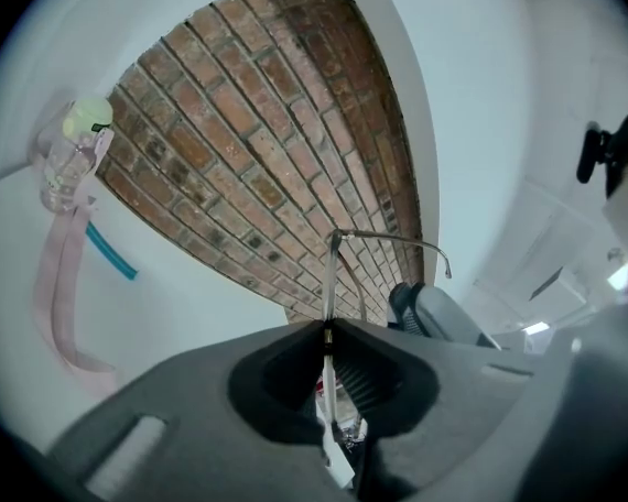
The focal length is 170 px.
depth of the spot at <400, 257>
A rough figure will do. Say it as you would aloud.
Eighty-five centimetres
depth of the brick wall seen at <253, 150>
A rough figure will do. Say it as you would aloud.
Thirty-two centimetres
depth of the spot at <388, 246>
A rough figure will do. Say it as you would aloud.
Seventy-three centimetres
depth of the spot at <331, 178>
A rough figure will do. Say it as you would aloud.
Forty-two centimetres
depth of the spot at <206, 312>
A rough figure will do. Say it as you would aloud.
Thirty-five centimetres
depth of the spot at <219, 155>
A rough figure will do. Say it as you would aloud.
Thirty centimetres
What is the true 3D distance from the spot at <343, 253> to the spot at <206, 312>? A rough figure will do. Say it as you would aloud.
Forty-seven centimetres
